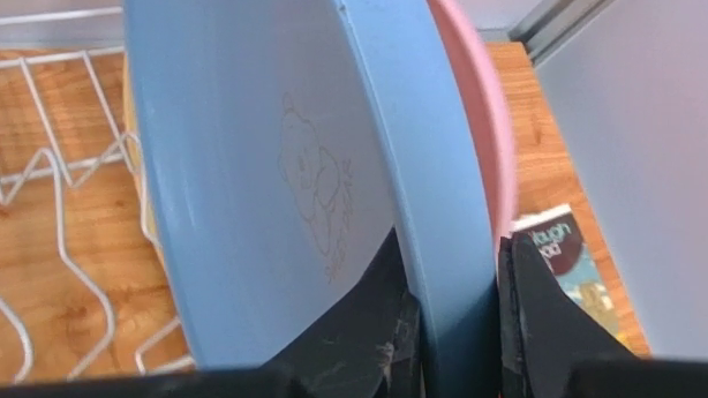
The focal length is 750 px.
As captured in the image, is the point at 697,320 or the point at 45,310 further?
the point at 697,320

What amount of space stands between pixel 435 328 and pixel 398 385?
2.2 centimetres

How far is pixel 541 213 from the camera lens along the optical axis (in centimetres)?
50.7

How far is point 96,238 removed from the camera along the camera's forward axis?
40.1 cm

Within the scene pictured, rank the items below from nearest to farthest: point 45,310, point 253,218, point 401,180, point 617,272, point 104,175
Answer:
point 401,180 → point 253,218 → point 45,310 → point 104,175 → point 617,272

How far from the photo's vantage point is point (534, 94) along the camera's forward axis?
0.59 m

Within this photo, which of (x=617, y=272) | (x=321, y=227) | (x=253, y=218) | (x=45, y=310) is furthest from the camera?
(x=617, y=272)

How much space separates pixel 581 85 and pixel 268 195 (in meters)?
0.45

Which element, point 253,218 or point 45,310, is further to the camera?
point 45,310

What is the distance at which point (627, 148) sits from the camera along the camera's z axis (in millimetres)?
580

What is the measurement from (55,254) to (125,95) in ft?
0.31

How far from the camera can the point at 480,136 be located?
305mm

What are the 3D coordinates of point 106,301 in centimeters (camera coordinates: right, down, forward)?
(-11.8, 5.0, 38.9)

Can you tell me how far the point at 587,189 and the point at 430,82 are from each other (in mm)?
550

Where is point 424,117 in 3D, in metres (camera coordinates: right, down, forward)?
(0.010, -0.011, 0.100)

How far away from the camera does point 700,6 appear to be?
0.51m

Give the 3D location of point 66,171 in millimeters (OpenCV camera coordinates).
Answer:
(-144, -15, 405)

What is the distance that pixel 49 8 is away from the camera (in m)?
0.42

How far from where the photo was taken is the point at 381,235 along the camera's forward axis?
17.1cm

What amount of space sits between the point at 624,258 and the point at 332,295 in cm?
45.3

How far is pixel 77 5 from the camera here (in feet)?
1.38

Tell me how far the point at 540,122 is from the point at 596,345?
0.52 metres

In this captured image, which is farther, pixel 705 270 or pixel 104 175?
pixel 705 270
